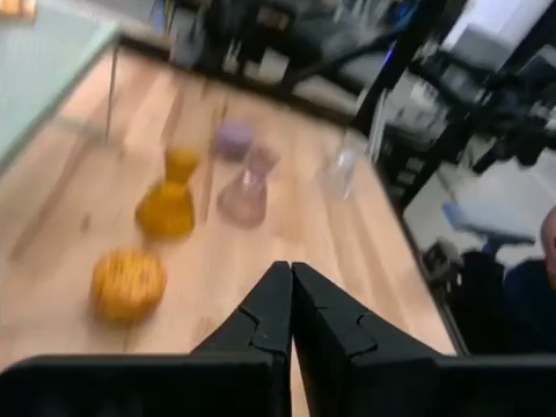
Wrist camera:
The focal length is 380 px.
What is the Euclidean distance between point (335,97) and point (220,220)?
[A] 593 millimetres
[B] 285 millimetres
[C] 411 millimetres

C

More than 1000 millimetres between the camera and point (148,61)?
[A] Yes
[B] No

B

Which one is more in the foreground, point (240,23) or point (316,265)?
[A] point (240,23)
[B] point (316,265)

B

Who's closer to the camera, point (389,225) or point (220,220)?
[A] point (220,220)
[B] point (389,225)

A

